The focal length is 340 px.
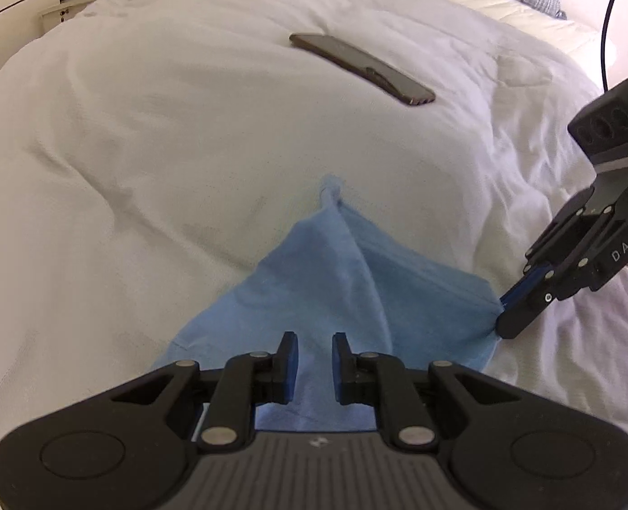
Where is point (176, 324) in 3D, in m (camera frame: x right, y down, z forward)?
(-0.079, 0.039, 0.180)

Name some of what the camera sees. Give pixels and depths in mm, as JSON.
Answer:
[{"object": "bed", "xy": [144, 173], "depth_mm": 224}, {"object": "dark phone", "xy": [362, 69], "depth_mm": 285}, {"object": "cloth", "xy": [352, 286], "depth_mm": 182}]

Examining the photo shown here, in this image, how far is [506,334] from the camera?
192 millimetres

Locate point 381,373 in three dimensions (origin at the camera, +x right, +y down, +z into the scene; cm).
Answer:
(1.8, 3.2, 8.6)

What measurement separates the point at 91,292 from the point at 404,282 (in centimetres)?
19.8

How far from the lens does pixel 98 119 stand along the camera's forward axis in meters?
0.24

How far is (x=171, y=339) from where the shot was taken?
0.17 meters

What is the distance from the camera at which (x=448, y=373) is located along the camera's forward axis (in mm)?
83

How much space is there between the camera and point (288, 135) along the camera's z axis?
0.789 ft

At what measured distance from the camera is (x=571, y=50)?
0.54 meters

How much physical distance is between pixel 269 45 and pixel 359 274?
26.0 cm

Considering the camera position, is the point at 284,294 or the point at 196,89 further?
the point at 196,89

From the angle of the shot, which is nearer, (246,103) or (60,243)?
(60,243)

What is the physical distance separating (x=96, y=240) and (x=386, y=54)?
13.88 inches

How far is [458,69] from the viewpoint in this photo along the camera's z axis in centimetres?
39.0

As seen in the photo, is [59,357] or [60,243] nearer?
[59,357]

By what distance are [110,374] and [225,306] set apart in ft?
0.26

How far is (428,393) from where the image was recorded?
8.4cm
